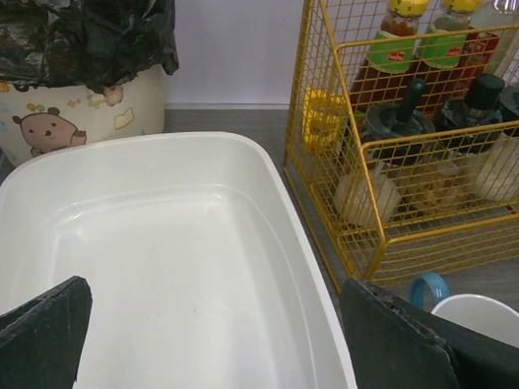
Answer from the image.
(1) To back away from the small bottle located at (379, 83), should the gripper move toward the left or right side of the image?
Solution: left
(2) If you stood in front of the camera facing into its lens, which hand would be on the side of the small bottle located at (379, 83): right or left?
Solution: left
